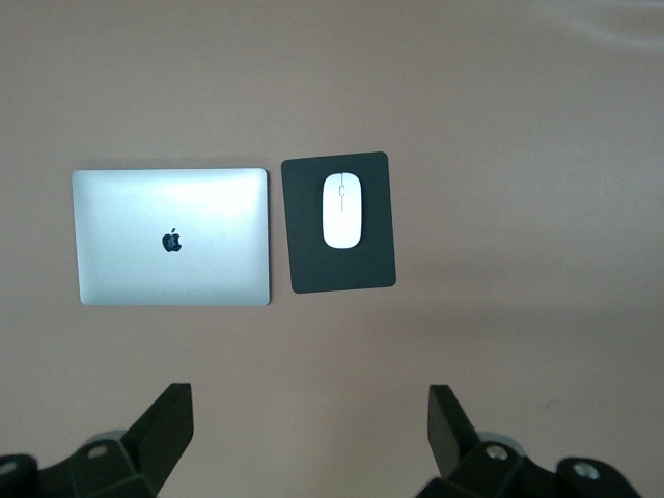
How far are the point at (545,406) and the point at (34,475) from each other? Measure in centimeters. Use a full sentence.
Measured in 3D, the distance from the point at (545,406) to the point at (34,475) is 71.6 centimeters.

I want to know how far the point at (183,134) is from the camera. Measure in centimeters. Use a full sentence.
The point at (183,134) sits 61.5 centimeters from the camera.

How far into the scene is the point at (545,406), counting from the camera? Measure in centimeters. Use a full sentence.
The range from the camera to the point at (545,406) is 64.9 centimeters.

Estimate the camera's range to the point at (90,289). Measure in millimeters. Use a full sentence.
In camera coordinates, the point at (90,289) has a depth of 639 millimeters.

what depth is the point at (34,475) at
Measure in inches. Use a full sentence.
From where the picture was taken, the point at (34,475) is about 3.9 inches away.

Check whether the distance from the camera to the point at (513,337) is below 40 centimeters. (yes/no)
no

